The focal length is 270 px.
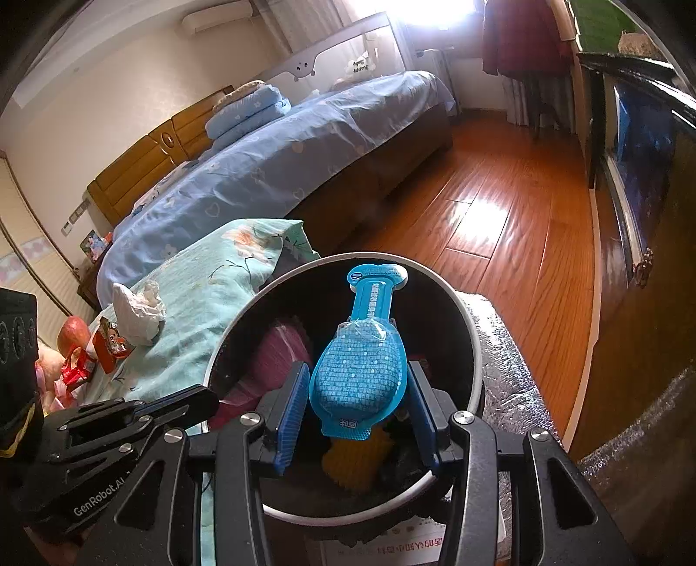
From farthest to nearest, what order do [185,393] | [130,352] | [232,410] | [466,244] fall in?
[466,244], [130,352], [232,410], [185,393]

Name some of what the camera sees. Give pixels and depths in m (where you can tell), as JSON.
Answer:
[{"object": "bin", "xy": [471, 343], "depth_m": 0.138}, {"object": "pink packet", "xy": [278, 348]}, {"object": "blue packet", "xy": [360, 370], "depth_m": 0.109}]

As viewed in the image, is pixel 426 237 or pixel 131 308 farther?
pixel 426 237

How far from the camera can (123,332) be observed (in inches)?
8.11

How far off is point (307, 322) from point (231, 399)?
0.10 meters

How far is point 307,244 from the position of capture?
0.44 meters

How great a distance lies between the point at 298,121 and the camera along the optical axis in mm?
686

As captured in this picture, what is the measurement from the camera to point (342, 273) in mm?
232

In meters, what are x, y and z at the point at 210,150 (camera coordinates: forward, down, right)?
(1.769, -1.243, -1.204)

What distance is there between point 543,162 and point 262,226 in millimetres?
1442

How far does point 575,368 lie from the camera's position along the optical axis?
45.2cm

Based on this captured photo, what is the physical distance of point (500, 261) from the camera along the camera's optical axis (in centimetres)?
73.3

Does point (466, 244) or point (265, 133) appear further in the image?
point (466, 244)

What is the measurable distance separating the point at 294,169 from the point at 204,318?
0.60m

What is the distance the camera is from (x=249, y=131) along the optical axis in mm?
1354

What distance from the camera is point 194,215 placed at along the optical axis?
0.53m

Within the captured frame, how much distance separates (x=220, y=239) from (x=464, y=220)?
86.1 cm

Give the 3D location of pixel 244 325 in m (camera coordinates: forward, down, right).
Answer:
(0.221, 0.024, -0.096)
